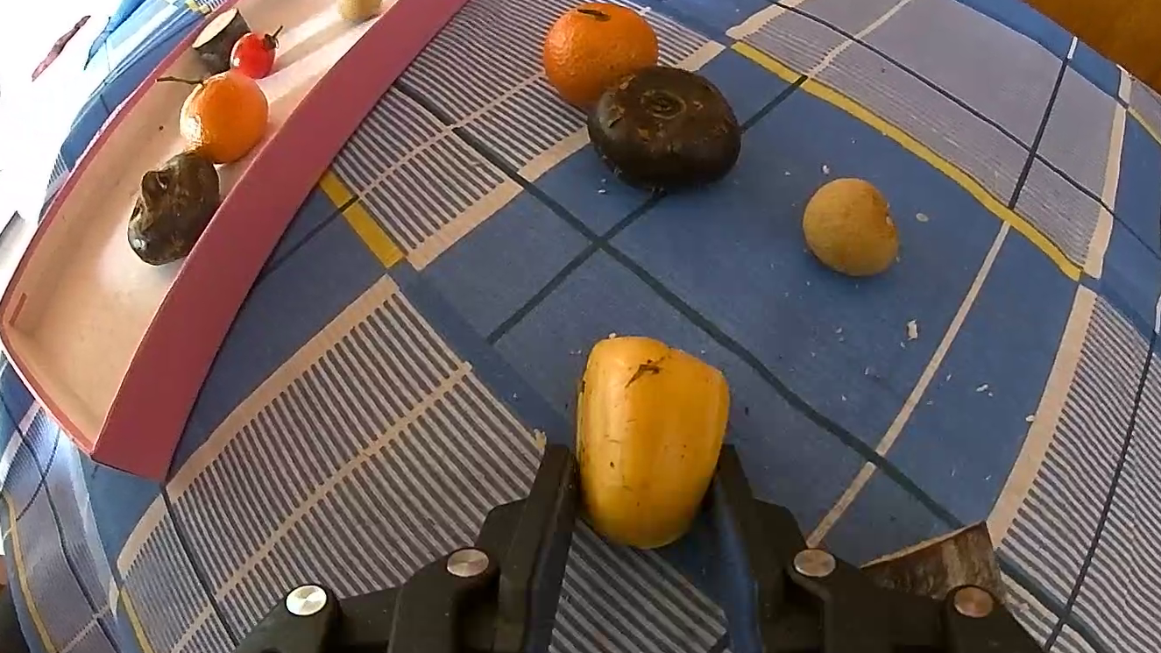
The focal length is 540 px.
Question: 70 millimetres of clearance, enough for the yellow pepper-like fruit at pixel (650,437)? Yes or no?
Answer: yes

Question: How far is the dark round fruit at pixel (664,126) from where the picture was taken? A rough figure will do. Say it as you would aloud.
Answer: one hundred fifty millimetres

Question: Please tell me the depth of the tangerine at pixel (600,53) as seen from the camera. A rough figure will do. Say it as you would aloud.
Answer: one hundred sixty-two millimetres

Question: Estimate the distance from the camera to the pink-rimmed tray at pixel (239,240). A rough figure will do. Say it as you would aloud.
Answer: one hundred thirty-six millimetres

Question: camera to the longan at pixel (849,226) distance pls
A rough figure will do. Say it as you would aloud.
Answer: one hundred thirty-seven millimetres

Question: real length of the yellow pepper-like fruit at pixel (650,437)? A rough figure will do. Say it as you would aloud.
Answer: forty-three millimetres

